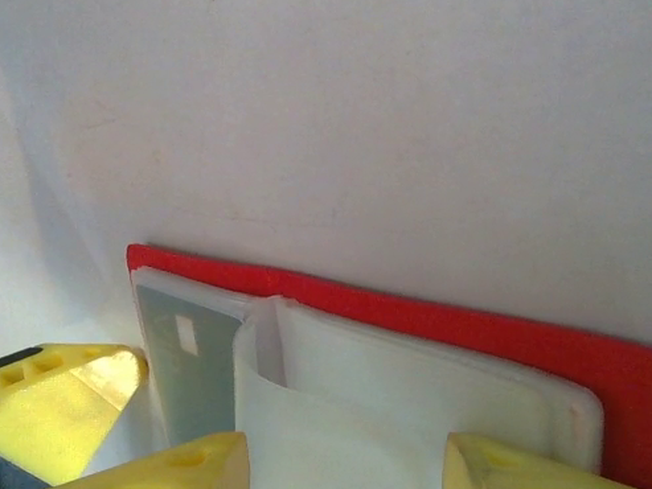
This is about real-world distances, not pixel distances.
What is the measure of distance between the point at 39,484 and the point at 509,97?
20.7cm

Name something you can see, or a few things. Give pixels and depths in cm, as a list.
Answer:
- loose sleeve leaf (341,469): 11.4 cm

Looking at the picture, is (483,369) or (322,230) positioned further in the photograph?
(322,230)

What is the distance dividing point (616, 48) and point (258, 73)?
0.240ft

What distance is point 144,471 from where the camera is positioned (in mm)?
74

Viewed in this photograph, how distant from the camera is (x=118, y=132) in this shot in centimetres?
17.0

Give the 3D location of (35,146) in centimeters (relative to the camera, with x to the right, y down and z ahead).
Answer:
(-12.5, -4.2, 22.6)

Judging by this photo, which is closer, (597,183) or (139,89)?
(597,183)

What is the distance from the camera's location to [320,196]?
0.366 ft

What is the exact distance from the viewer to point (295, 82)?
0.11 m

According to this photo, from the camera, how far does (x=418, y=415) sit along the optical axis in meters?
0.10

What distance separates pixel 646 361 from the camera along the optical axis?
0.232 ft

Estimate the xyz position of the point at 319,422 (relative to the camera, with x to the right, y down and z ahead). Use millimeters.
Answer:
(-1, 40, 116)

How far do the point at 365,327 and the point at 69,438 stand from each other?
14.5 cm

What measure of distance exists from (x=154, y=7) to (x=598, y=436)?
0.14 meters

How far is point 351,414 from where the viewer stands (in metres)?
0.11

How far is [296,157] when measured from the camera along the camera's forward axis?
0.375 feet

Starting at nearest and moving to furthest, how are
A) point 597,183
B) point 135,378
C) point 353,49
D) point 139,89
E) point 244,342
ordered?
point 597,183
point 353,49
point 244,342
point 139,89
point 135,378
